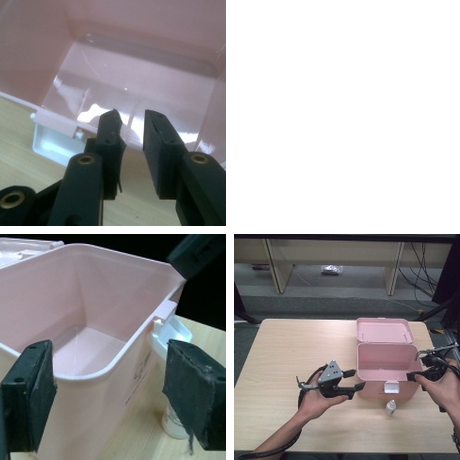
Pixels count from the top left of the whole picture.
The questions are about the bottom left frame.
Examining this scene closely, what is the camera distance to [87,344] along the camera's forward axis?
34.2 centimetres

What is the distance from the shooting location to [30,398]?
0.223ft

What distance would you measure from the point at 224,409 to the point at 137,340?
9.4 centimetres

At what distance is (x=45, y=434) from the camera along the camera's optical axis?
0.555ft

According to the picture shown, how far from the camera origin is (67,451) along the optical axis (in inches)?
6.83

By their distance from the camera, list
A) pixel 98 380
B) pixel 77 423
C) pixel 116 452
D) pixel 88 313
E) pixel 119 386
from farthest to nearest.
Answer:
pixel 88 313 → pixel 116 452 → pixel 119 386 → pixel 77 423 → pixel 98 380

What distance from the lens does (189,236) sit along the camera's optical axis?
0.686 feet

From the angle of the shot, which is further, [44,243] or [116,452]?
[44,243]

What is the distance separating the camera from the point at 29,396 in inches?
2.68

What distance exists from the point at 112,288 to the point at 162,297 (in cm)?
6.9

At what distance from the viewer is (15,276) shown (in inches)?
9.64

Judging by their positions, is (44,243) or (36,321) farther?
(44,243)

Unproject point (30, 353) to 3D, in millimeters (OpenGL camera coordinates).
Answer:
(-29, -2, -85)

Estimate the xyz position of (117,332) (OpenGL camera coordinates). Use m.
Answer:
(0.006, 0.022, -0.360)

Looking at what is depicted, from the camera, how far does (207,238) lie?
0.631 feet

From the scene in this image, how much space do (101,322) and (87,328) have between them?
1.05 inches

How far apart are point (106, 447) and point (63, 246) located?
0.769 ft
